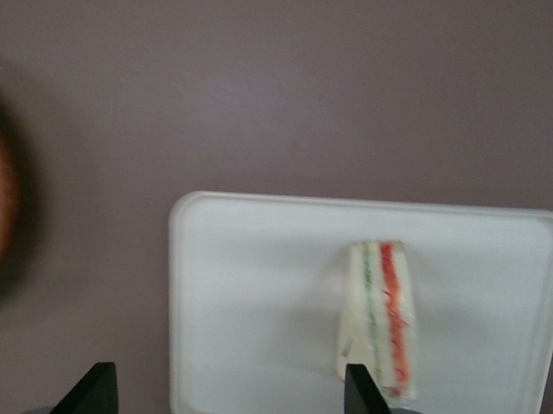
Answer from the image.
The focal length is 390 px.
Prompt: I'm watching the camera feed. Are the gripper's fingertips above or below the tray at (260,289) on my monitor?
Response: below

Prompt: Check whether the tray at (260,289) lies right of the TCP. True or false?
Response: true

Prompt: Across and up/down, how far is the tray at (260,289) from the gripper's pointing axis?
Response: 11 mm right, 30 mm down

